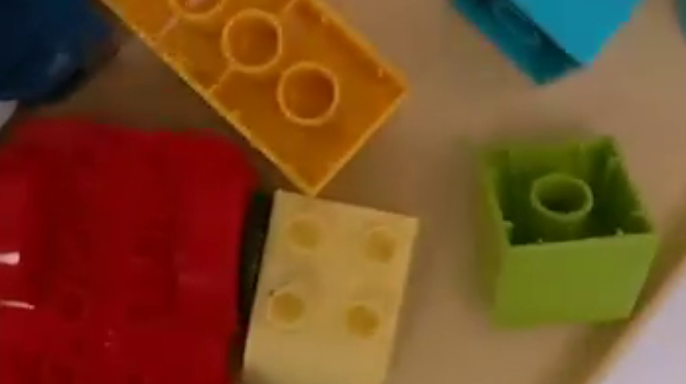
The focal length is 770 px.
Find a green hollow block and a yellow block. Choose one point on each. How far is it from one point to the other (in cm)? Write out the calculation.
Green hollow block: pixel (570, 243), depth ≈ 15.9 cm
Yellow block: pixel (237, 24), depth ≈ 16.4 cm
Gap across the image ≈ 8.4 cm
Depth gap = 16.4 - 15.9 = 0.5 cm
Distance = √(gap across the image² + depth gap²) = √(8.4² + 0.5²) = 8.4 cm
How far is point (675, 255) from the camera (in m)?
0.189
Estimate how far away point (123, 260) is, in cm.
16.8
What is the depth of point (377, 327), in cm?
17.1
